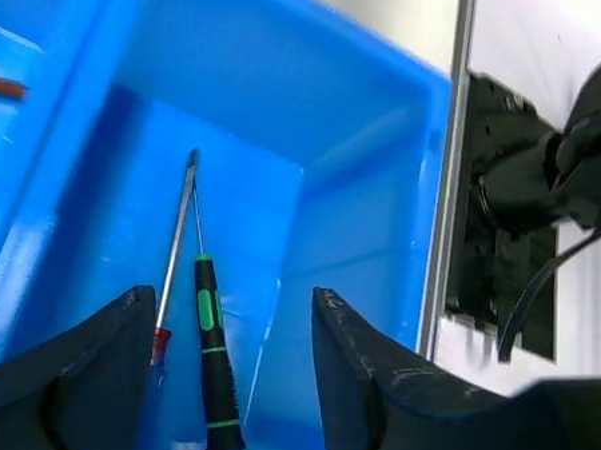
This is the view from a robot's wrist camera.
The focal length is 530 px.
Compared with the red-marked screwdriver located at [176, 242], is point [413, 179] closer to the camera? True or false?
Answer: True
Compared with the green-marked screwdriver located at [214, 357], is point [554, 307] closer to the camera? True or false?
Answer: False
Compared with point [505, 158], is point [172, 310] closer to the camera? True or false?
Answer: True
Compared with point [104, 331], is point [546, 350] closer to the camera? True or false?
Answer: False
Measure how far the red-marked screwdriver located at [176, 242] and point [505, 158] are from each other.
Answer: Roughly 24.7 cm
